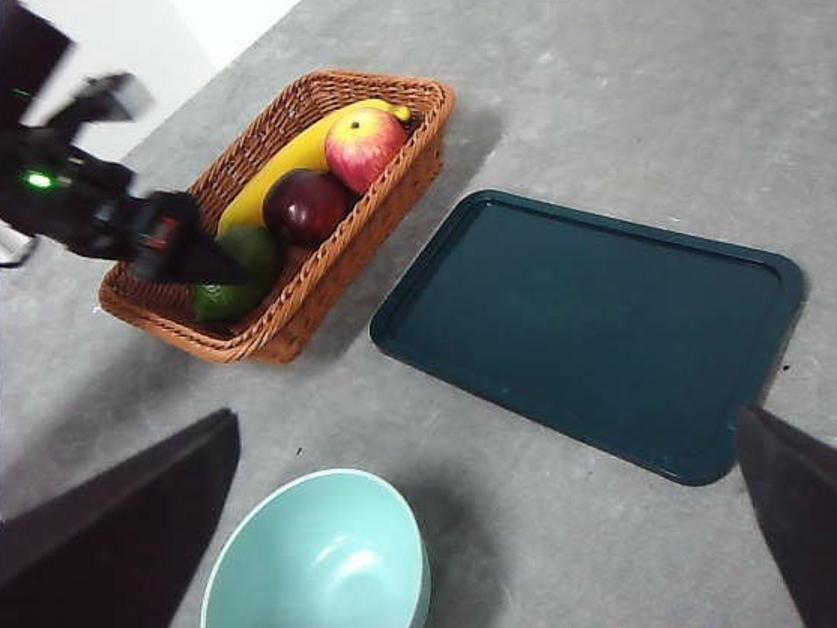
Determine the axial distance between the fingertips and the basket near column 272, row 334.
30.1 cm.
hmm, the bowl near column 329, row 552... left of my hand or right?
Left.
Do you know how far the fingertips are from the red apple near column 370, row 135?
44.7 cm.
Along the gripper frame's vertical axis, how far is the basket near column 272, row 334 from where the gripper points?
Down 13.4 cm.
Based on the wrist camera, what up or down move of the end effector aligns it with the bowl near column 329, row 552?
Down 22.3 cm.
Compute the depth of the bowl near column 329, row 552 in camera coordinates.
39.1 cm.
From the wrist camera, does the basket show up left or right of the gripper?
Left.
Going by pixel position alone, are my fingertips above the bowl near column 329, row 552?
Yes.
